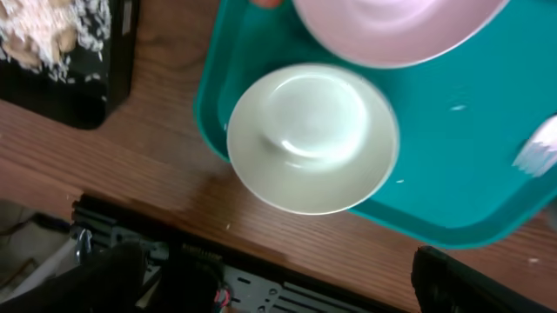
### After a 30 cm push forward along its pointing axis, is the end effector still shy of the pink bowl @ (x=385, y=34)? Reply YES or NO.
NO.

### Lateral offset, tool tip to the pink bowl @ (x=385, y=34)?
Right by 7.0 cm.

